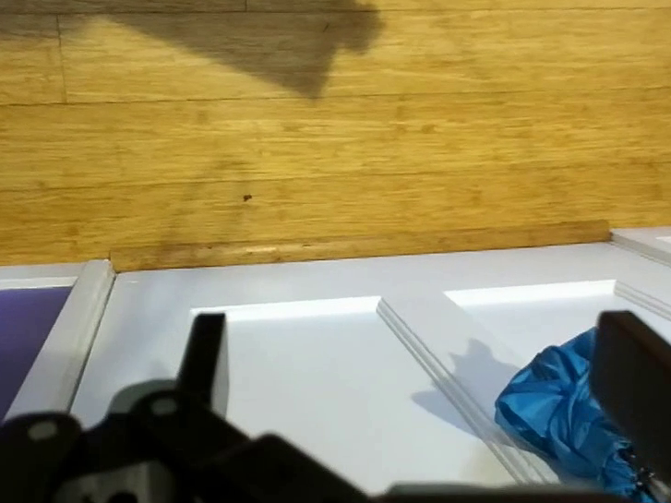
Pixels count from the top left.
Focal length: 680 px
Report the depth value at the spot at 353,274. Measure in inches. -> 44.6
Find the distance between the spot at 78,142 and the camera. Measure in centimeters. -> 108.0
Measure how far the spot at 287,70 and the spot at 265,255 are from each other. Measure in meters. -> 0.317
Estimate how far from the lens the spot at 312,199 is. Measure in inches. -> 46.8
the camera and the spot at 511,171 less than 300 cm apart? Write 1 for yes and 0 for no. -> 1
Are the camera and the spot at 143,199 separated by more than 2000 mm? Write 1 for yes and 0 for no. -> 0
